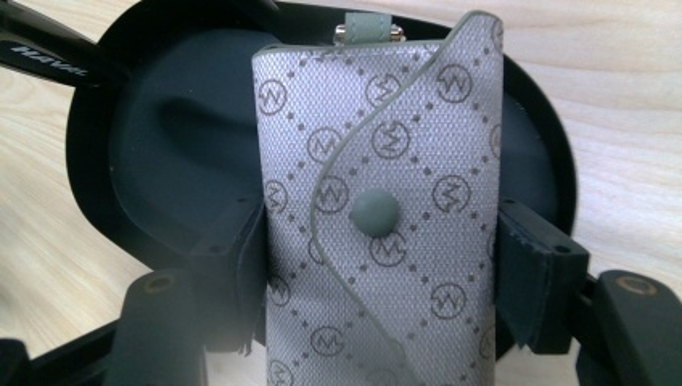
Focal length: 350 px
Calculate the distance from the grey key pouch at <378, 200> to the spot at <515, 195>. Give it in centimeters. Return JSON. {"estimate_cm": 9.1}
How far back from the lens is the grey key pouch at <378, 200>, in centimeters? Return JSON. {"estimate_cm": 7.8}
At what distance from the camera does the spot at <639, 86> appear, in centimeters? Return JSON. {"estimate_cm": 13.3}
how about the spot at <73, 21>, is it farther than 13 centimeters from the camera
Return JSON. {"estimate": true}
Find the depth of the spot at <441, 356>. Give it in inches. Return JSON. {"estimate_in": 3.2}
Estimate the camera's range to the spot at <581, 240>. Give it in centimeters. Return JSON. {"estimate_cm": 13.5}
